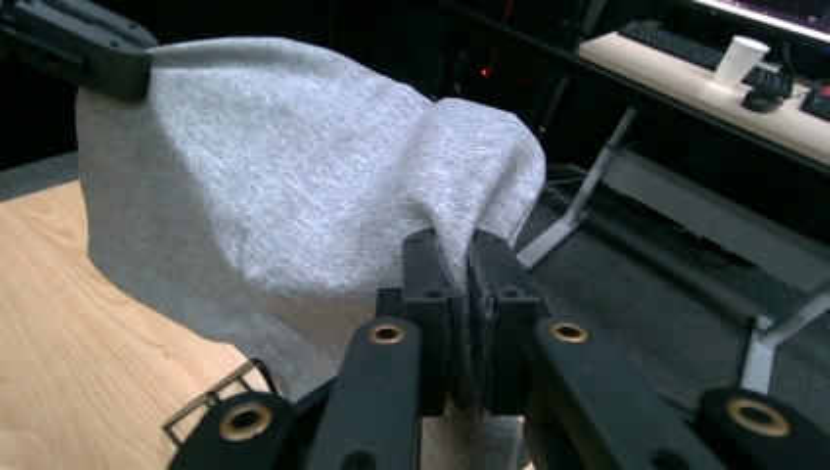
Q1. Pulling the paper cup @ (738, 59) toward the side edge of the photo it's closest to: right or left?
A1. Right

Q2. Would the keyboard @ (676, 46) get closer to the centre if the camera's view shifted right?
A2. Yes

